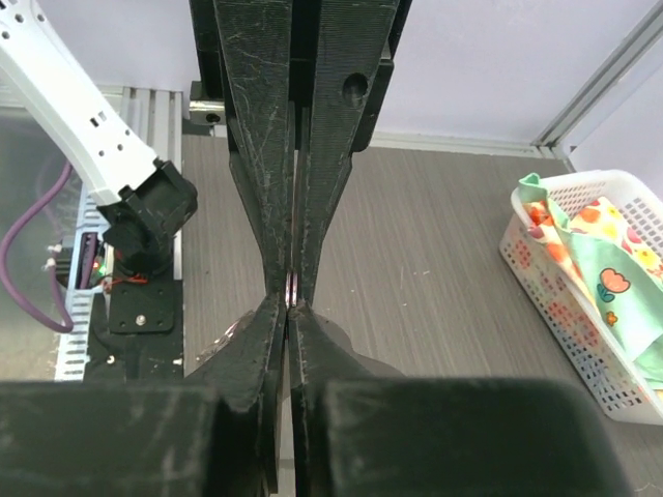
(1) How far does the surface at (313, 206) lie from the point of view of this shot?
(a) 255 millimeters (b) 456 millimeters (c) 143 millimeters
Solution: c
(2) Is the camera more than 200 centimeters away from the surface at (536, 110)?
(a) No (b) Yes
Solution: a
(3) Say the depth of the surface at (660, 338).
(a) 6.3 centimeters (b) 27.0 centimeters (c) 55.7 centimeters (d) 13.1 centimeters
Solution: c
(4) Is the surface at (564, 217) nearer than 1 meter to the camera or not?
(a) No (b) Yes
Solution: b
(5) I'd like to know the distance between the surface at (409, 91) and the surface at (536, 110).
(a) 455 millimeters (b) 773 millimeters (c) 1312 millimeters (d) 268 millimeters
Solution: d
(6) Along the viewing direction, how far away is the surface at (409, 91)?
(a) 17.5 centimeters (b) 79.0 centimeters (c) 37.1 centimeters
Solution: b
